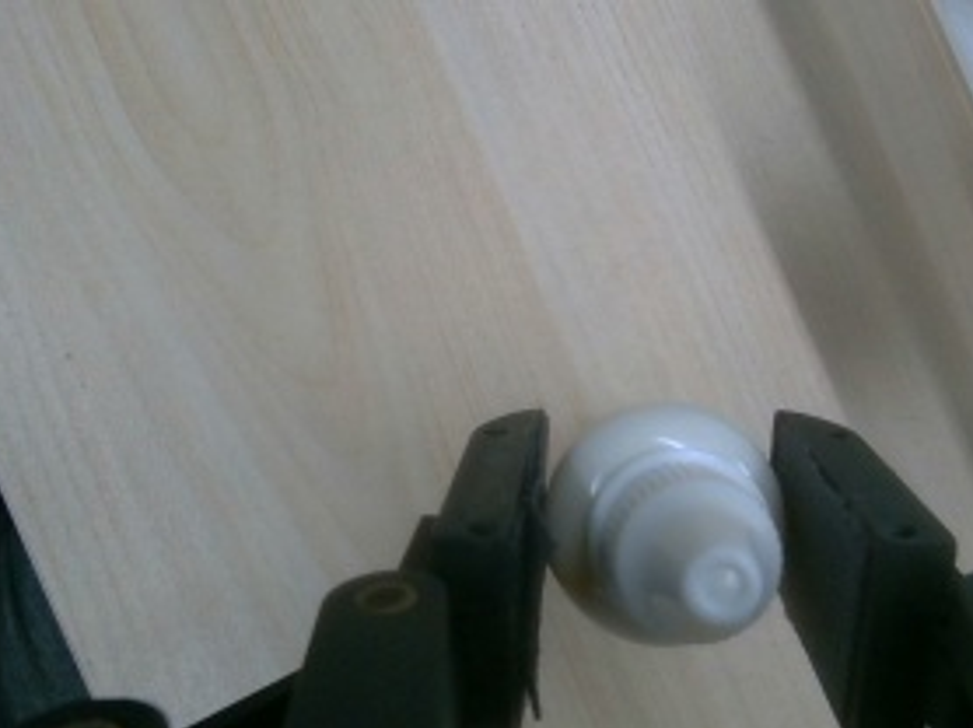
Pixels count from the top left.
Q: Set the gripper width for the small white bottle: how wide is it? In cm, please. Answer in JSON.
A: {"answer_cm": 2.8}
